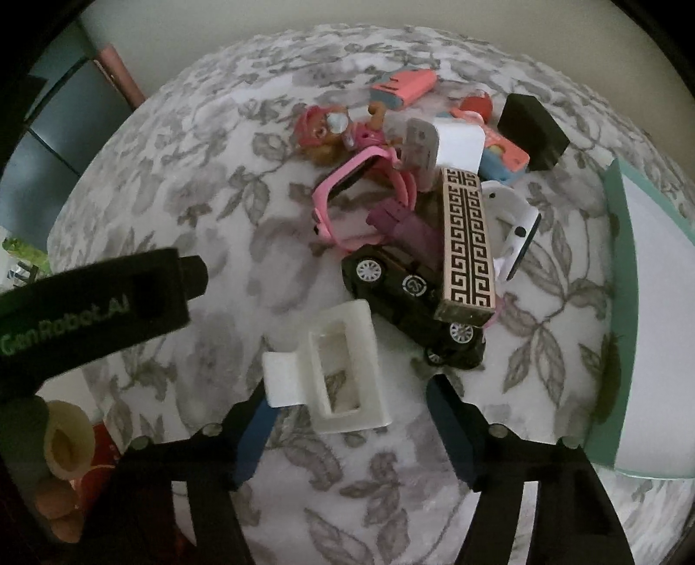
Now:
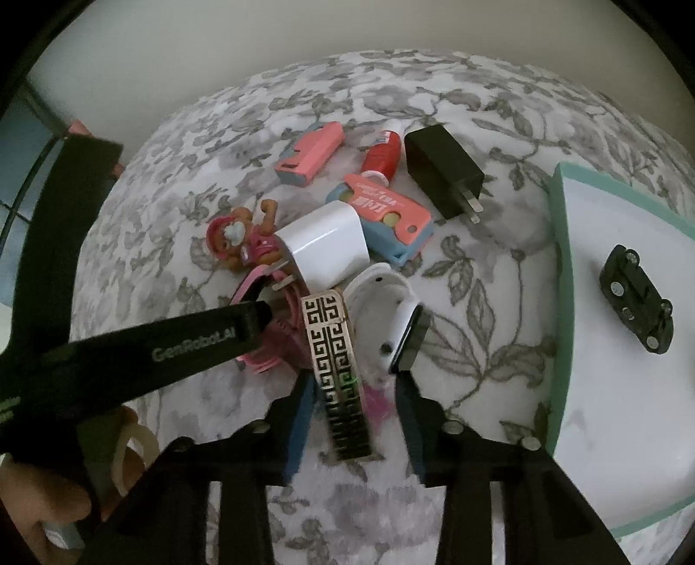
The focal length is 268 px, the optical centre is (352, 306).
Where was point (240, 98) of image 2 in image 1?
[307, 38]
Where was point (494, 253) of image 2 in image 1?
[568, 206]
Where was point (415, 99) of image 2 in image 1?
[497, 77]
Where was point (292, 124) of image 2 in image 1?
[378, 64]
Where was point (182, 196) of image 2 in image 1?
[241, 102]
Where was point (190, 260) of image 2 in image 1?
[251, 151]
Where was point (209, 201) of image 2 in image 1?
[280, 105]
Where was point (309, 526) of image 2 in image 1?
[379, 462]
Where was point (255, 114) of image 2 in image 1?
[328, 51]
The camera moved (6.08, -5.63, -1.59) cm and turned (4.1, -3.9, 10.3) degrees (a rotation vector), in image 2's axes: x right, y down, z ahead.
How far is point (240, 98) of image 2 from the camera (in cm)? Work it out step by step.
In image 1: (307, 38)
Lens distortion: too large to triangulate
Estimated depth ≈ 33.7 cm
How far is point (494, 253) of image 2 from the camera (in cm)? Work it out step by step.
In image 1: (568, 206)
Lens distortion: too large to triangulate
Estimated depth ≈ 14.6 cm
